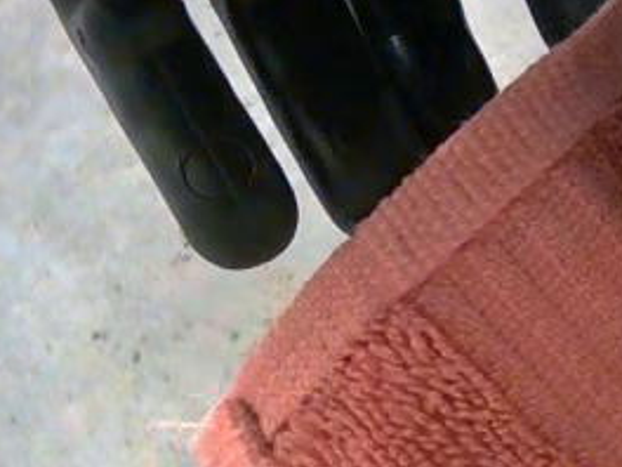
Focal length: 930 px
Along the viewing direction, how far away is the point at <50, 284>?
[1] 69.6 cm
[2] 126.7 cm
1
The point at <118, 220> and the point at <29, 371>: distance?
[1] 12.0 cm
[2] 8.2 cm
1
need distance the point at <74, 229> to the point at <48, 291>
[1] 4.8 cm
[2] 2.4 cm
1
